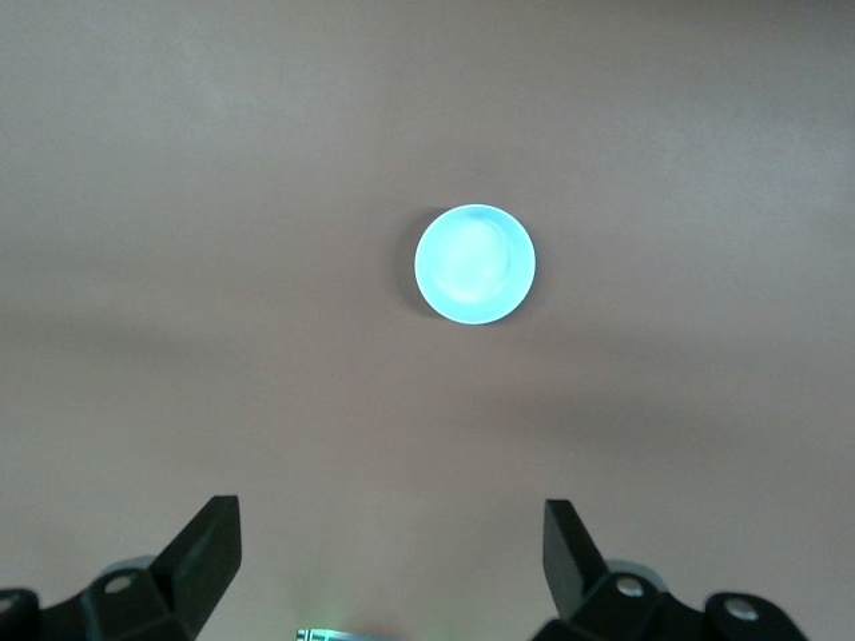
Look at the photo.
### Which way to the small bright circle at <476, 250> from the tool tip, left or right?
right

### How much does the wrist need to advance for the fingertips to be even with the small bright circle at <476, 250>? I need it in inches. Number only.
15.7

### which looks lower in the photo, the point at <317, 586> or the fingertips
the point at <317, 586>

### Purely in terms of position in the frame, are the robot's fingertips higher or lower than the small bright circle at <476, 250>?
lower

